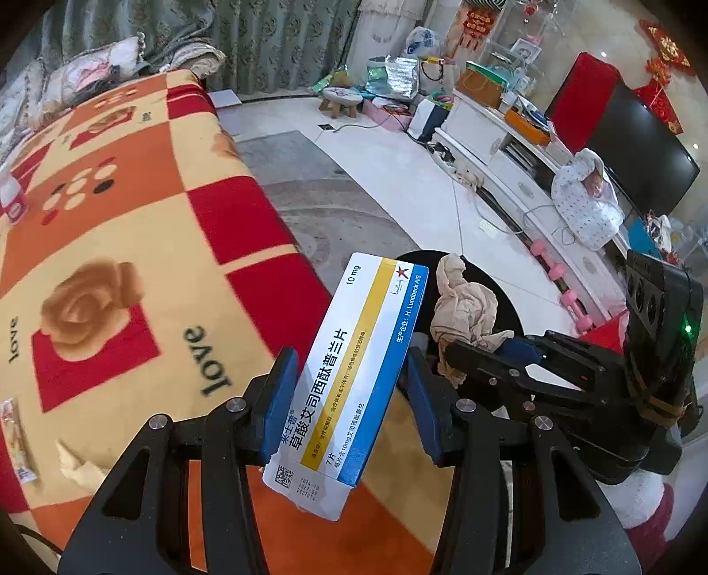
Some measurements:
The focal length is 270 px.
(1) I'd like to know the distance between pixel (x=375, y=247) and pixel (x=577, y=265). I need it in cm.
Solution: 110.8 centimetres
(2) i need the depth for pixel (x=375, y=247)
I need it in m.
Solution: 0.957 metres
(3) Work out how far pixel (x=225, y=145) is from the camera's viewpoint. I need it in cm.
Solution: 32.9 centimetres
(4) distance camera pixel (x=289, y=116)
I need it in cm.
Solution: 142.8 centimetres
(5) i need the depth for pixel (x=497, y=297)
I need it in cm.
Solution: 31.5 centimetres
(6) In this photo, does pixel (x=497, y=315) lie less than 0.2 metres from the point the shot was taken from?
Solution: No
